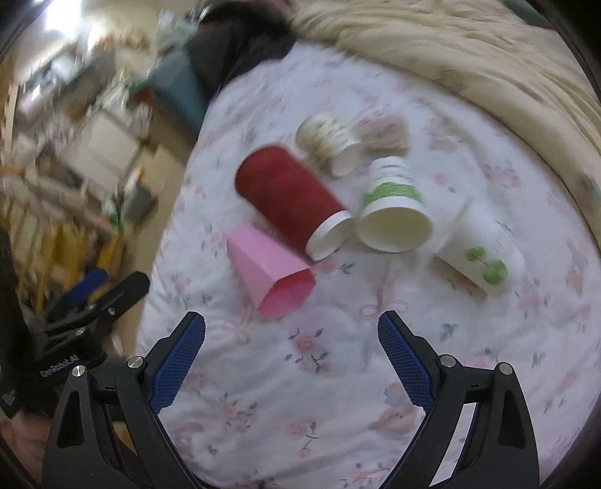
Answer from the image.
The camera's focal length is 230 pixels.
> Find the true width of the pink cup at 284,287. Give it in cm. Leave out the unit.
5.4
